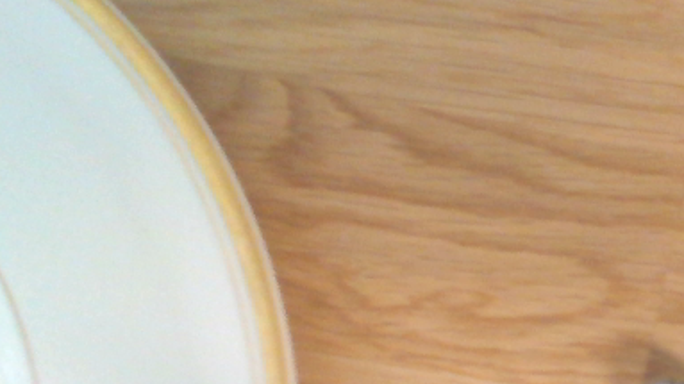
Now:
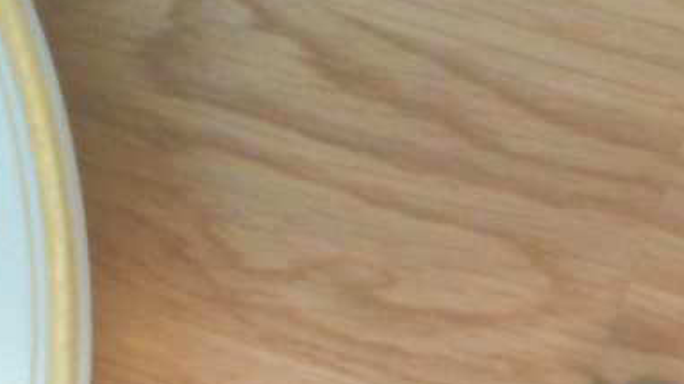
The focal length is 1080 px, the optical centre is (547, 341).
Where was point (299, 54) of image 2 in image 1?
[390, 141]
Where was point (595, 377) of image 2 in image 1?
[651, 348]
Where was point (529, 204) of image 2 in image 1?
[580, 228]
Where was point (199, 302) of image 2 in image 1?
[344, 337]
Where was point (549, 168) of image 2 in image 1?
[591, 199]
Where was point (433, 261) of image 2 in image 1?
[515, 281]
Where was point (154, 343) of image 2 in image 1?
[315, 372]
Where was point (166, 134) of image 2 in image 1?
[300, 215]
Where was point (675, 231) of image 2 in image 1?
out of view
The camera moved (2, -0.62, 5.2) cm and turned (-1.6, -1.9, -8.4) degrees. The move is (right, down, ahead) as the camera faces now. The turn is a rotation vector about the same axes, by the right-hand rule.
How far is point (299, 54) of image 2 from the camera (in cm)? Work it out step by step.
Match in image 1: (390, 141)
Lens distortion: small
With the camera's turn undone = (390, 141) rotated by (1.6, 1.9, 8.4) degrees = (459, 92)
Disparity in x = 459 - 299 = 160 px
Pixels from centre = 459 - 547 = -88 px
Depth = (focal length × move right - pixels from centre × move ahead) / disparity = (1080 × 2 - (-88) × 5.2) / 160 = (2160 - (-457.6)) / 160 = 2617.6 / 160 = 16.4 cm
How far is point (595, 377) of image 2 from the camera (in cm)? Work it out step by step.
Match in image 1: (651, 348)
Lens distortion: small
With the camera's turn undone = (651, 348) rotated by (1.6, 1.9, 8.4) degrees = (687, 336)
Disparity in x = 687 - 595 = 92 px
Pixels from centre = 687 - 547 = 140 px
Depth = (focal length × move right - pixels from centre × move ahead) / disparity = (1080 × 2 - 140 × 5.2) / 92 = (2160 - 728) / 92 = 1432 / 92 = 15.6 cm
